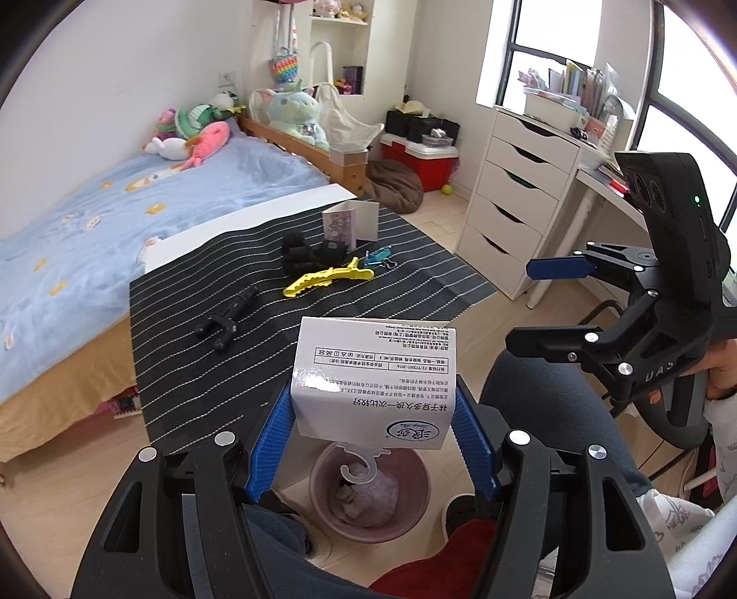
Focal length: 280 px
Find the depth of pixel (522, 380). I need it in cm.
=> 28.6 centimetres
Which one is farther, camera-wise: pixel (504, 281) or the pink waste bin at pixel (318, 466)?
=> pixel (504, 281)
Which of the white printed carton at pixel (376, 383) and pixel (485, 170) is at the greater distance from the camera?
=> pixel (485, 170)
What distance is pixel (424, 165) from the camera at? I need it in cm.
=> 145.8 centimetres
Depth order question: does pixel (328, 215) come after pixel (429, 357) going away from the camera? (Y/N)
=> Y
Find the distance between the pink waste bin at pixel (318, 466) and pixel (424, 165). I need it in cm.
=> 156.0 centimetres
Pixel (245, 534) — depth? I need it in cm.
=> 4.4 centimetres
